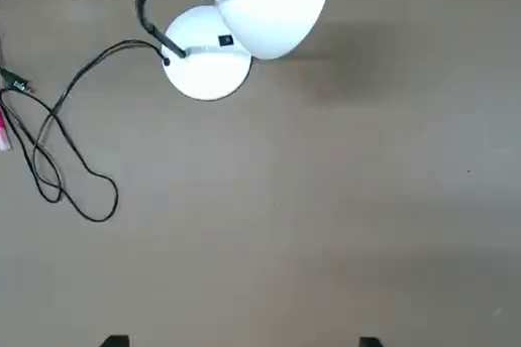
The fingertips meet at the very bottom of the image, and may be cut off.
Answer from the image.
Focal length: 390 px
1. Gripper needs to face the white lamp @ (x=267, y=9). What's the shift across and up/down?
Right by 0.5 centimeters, then up by 19.5 centimeters
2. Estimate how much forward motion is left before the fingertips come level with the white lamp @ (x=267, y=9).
About 18.2 centimeters
